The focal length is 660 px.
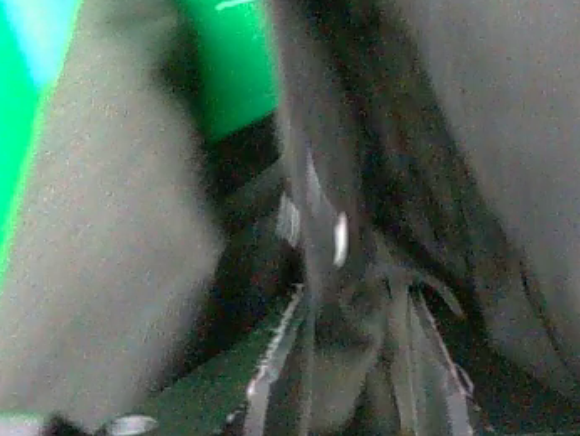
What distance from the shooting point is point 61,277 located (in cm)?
11.9

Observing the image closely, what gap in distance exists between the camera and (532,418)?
72 mm

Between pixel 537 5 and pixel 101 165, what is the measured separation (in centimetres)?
9.6

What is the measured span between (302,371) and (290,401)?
1.2 centimetres

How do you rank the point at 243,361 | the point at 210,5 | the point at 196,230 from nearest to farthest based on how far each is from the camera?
the point at 243,361
the point at 196,230
the point at 210,5

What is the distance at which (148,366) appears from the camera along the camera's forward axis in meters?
0.11

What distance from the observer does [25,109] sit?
0.19 meters

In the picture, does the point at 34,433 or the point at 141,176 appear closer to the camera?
the point at 34,433

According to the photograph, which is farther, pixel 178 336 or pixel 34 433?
pixel 178 336

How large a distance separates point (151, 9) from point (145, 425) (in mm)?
111

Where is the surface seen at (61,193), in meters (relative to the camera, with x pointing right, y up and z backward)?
(-0.042, 0.005, -0.126)

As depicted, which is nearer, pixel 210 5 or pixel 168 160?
pixel 168 160

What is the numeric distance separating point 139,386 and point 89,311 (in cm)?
1.6

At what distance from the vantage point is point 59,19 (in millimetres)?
186

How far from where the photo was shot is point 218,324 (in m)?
0.12

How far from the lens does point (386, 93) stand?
0.15m

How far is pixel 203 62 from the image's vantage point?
0.18 meters

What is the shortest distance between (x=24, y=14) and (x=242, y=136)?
68 millimetres

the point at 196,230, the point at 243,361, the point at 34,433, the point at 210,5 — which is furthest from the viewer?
the point at 210,5

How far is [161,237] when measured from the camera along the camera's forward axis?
122 millimetres

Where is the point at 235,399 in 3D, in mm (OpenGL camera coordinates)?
(-7, -23, -84)

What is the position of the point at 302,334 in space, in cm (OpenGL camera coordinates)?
(0.3, -2.2, -12.4)
